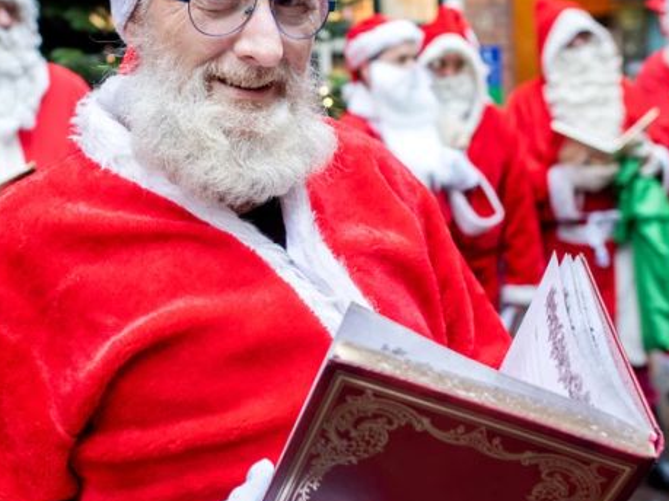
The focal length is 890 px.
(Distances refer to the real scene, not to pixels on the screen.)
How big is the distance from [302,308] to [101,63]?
296 centimetres

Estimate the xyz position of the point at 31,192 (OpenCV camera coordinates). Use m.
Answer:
(-0.48, -0.09, 1.37)

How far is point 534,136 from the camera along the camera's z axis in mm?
4567

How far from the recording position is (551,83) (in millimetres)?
4606

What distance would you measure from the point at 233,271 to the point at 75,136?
401 millimetres

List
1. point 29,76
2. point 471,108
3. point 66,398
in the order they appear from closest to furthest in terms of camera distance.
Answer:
1. point 66,398
2. point 29,76
3. point 471,108

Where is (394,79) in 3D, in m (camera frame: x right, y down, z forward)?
(0.26, -0.78, 4.10)

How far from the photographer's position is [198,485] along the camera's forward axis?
4.19ft

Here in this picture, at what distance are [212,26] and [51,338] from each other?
532mm

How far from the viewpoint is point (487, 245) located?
4126 mm

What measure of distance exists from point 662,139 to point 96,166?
4123mm

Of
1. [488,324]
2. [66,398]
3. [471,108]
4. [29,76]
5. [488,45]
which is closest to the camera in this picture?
[66,398]

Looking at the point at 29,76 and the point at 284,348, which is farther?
the point at 29,76

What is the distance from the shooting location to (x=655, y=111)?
447 cm

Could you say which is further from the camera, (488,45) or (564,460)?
(488,45)

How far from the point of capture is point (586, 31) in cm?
462

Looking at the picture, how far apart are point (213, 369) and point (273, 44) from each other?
0.49 metres

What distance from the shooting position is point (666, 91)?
5.19 metres

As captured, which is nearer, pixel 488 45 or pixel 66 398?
pixel 66 398

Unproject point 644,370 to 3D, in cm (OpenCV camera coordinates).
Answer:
(152, 59, 466)

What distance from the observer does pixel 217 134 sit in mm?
1321

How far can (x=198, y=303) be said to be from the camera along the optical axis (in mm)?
1275

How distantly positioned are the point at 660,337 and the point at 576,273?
3.53 meters
